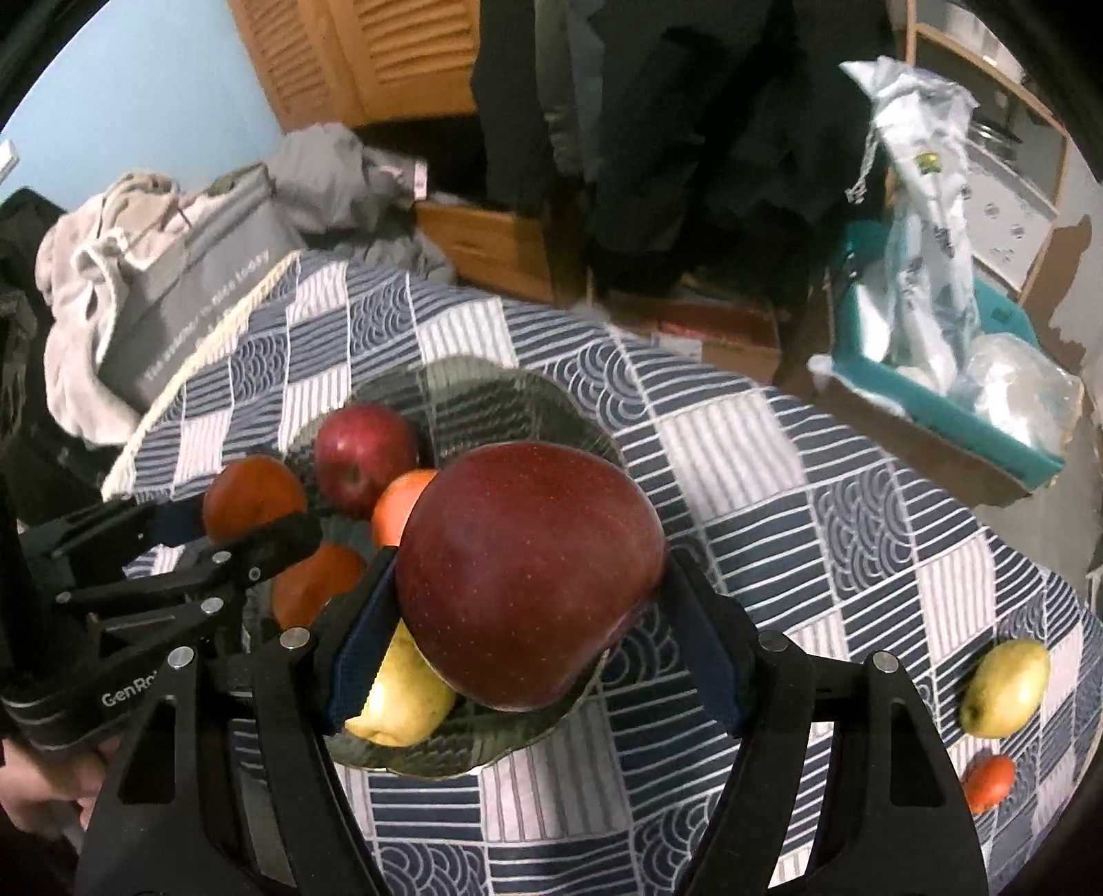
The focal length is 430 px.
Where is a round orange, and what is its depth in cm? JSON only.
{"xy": [400, 495], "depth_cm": 20.9}
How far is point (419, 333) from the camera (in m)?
0.335
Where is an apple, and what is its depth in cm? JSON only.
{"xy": [534, 552], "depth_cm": 8.8}
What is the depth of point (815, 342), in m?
0.392
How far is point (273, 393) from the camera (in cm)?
35.2
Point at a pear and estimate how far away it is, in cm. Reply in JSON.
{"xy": [407, 701], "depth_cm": 15.7}
